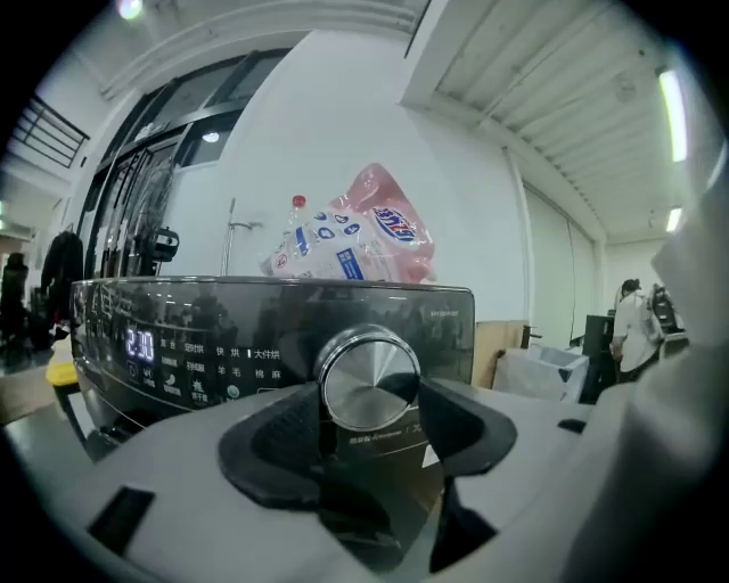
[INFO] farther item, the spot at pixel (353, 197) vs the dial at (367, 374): The spot at pixel (353, 197)
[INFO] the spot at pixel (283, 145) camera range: 77cm
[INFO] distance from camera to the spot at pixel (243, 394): 9cm
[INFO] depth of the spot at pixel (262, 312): 9cm
